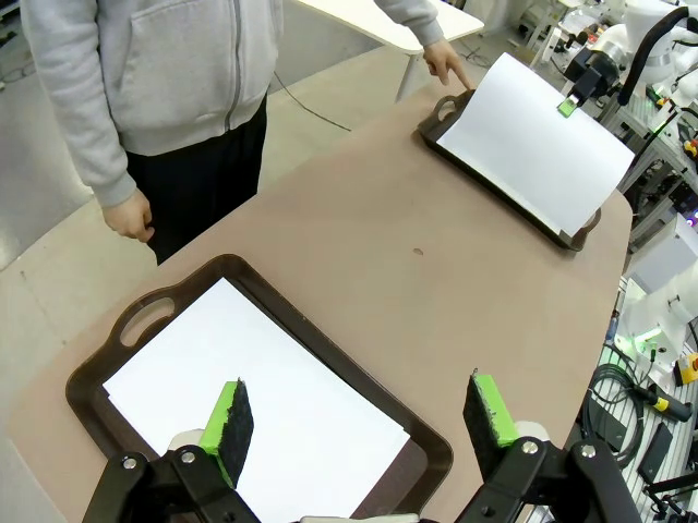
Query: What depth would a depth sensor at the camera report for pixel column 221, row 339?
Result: 17.9 in
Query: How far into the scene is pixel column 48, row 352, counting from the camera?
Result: 44.3 in
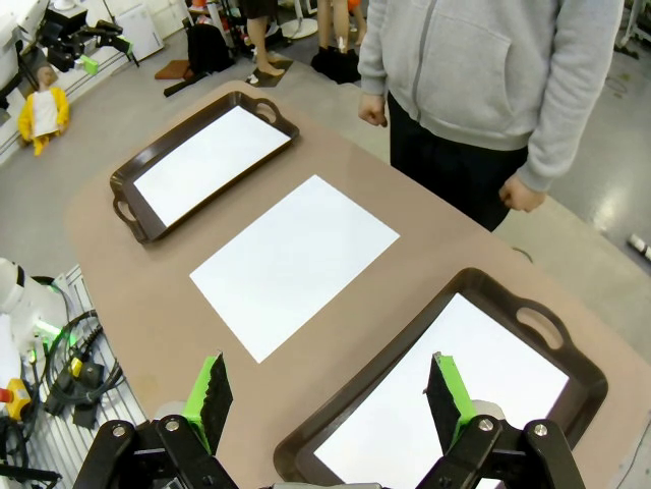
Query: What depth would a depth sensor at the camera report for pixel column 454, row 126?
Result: 24.3 in
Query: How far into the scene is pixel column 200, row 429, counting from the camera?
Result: 3.9 in
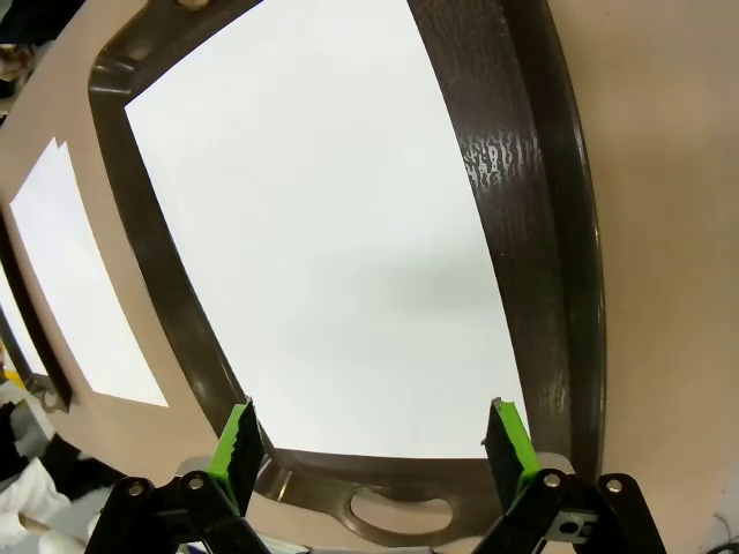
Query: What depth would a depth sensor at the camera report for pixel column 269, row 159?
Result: 8.5 in
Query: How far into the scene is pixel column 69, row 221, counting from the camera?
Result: 13.7 in
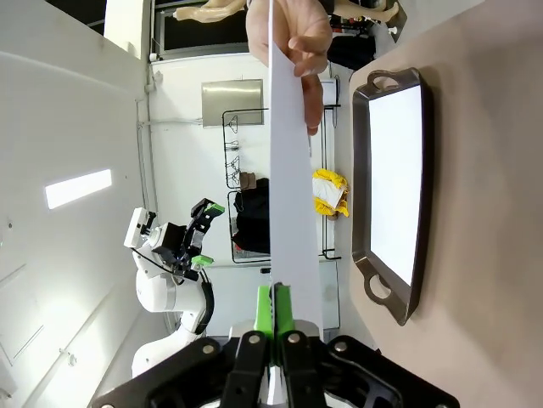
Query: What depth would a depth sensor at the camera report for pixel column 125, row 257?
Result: 128.9 in
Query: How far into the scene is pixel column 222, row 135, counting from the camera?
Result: 164.7 in
